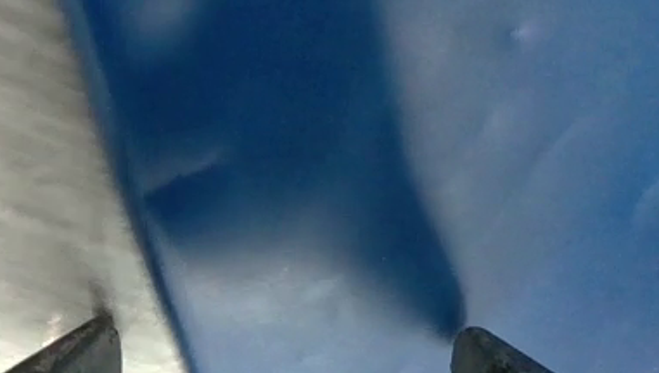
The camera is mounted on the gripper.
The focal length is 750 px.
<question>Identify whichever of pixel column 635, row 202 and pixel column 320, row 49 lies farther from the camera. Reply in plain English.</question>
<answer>Pixel column 635, row 202 lies farther out.</answer>
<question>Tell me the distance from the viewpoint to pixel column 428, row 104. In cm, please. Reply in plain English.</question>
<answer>Roughly 12.5 cm from the viewpoint.</answer>
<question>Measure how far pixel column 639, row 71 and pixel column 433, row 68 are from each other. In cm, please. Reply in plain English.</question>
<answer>About 3.7 cm.</answer>
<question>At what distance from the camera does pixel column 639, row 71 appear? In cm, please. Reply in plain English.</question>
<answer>Around 13.2 cm.</answer>
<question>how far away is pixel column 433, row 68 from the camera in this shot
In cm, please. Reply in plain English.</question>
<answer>It's roughly 12.2 cm from the lens.</answer>
